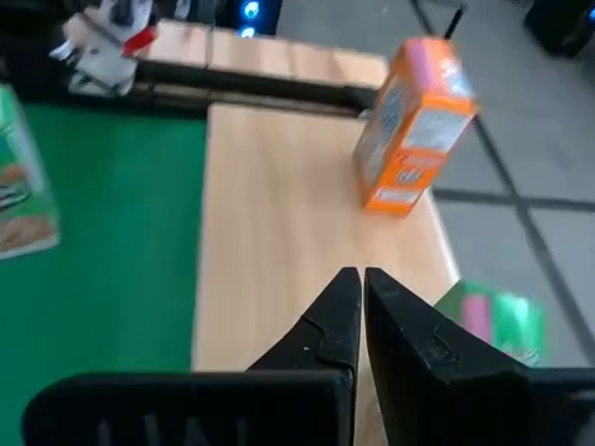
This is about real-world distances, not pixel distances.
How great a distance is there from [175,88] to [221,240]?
22.1cm

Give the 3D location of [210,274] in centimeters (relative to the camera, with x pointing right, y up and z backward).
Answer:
(-5.9, -3.5, -28.5)

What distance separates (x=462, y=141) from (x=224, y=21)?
1223 mm

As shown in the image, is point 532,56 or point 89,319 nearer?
point 89,319

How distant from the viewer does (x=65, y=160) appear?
1.222ft

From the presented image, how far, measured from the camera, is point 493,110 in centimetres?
208.3

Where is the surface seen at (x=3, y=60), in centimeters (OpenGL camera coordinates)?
(-26.2, 14.6, -38.1)

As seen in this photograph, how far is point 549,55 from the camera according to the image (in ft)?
8.682

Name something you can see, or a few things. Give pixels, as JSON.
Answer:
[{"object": "green box", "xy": [497, 319]}]

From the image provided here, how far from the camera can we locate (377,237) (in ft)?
1.085

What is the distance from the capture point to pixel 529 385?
0.034 m

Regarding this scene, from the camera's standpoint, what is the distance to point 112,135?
40.0 cm

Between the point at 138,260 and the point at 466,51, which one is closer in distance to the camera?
the point at 138,260

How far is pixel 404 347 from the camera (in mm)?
67

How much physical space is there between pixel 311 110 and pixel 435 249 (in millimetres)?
224

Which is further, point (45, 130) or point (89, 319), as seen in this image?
point (45, 130)

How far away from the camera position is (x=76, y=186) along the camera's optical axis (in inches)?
14.12

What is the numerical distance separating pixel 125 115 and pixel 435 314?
16.36 inches
